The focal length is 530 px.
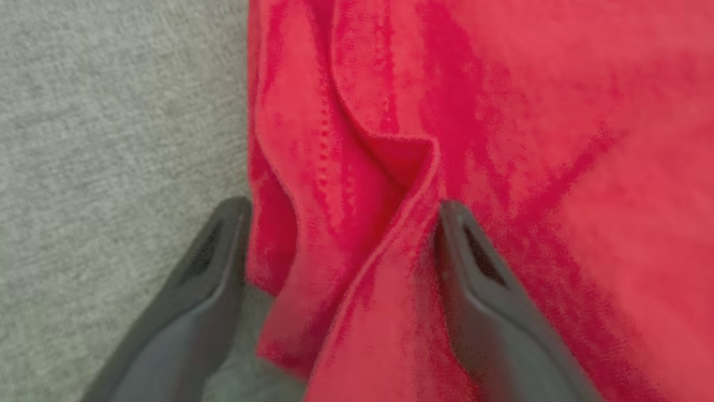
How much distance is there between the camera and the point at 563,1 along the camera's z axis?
0.13 m

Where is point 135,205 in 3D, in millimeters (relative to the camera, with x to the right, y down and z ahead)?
(-42, 1, 96)

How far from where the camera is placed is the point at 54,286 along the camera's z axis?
0.09m

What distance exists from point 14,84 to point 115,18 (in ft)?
0.08

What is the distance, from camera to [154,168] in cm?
9.9

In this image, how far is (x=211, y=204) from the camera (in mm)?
99

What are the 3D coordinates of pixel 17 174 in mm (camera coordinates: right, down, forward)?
(-64, -5, 93)

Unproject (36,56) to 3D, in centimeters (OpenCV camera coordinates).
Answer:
(-6.6, -3.0, 10.2)

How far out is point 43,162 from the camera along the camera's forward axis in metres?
0.10

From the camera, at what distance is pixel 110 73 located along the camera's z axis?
104 millimetres

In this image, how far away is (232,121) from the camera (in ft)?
0.34

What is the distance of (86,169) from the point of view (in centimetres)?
9.6

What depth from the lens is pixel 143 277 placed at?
3.62 inches
